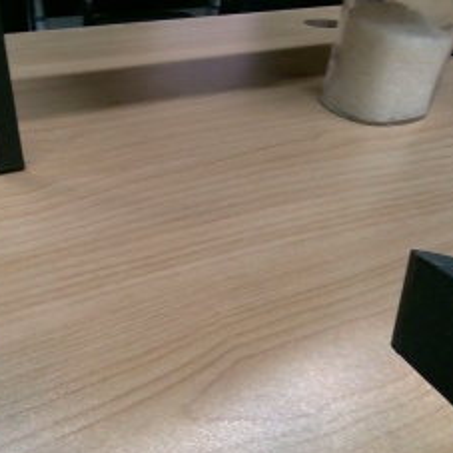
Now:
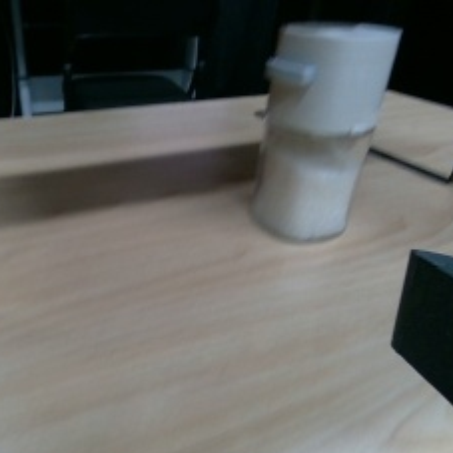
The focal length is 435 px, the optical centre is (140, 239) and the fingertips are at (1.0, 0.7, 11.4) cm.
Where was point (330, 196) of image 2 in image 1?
[418, 71]
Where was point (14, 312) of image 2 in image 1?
[91, 182]
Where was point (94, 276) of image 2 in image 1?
[166, 155]
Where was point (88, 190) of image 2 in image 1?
[144, 86]
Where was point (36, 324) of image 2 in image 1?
[114, 193]
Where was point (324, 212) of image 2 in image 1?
[409, 91]
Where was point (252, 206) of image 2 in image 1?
[322, 95]
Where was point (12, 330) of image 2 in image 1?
[90, 198]
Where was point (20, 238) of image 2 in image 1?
[83, 124]
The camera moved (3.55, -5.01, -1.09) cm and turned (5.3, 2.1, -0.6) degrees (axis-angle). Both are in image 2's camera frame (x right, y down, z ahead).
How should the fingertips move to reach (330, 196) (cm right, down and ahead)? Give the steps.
In image 1: (418, 71)
Lens distortion: small
Corrected for the turn = (418, 71) rotated by (-5.3, -2.1, 0.6) degrees = (390, 122)
Disparity in y = 122 - 196 = -74 px
Pixels from centre = 122 - 239 = -117 px
Depth = (focal length * move down - pixels from centre * move ahead) / disparity = (435 * (-5.01) - (-117) * (-1.09)) / (-74) = (-2179.35 - 127.53) / (-74) = -2306.88 / (-74) = 31.2 cm
Right of the camera = (x - centre x) * depth / focal length = (330 - 140) * 31.2 / 435 = 13.6 cm
Down from the camera = (y - centre y) * depth / focal length = (196 - 239) * 31.2 / 435 = -3.1 cm
Offset = (right, down, depth) - fingertips = (13.6, -3.1, 31.2) - (1.0, 0.7, 11.4) = (12.6, -3.8, 19.8) cm
Between the fingers? no
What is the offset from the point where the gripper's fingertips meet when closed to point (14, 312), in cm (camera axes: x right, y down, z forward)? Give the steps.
In image 1: (91, 182)
Lens distortion: small
Corrected for the turn = (91, 182) rotated by (-5.3, -2.1, 0.6) degrees = (76, 222)
Disparity in y = 222 - 312 = -90 px
Pixels from centre = 222 - 239 = -17 px
Depth = (focal length * move down - pixels from centre * move ahead) / disparity = (435 * (-5.01) - (-17) * (-1.09)) / (-90) = (-2179.35 - 18.53) / (-90) = -2197.88 / (-90) = 24.4 cm
Right of the camera = (x - centre x) * depth / focal length = (14 - 140) * 24.4 / 435 = -7.1 cm
Down from the camera = (y - centre y) * depth / focal length = (312 - 239) * 24.4 / 435 = 4.1 cm
Offset = (right, down, depth) - fingertips = (-7.1, 4.1, 24.4) - (1.0, 0.7, 11.4) = (-8.1, 3.4, 13.0) cm
Between the fingers? no
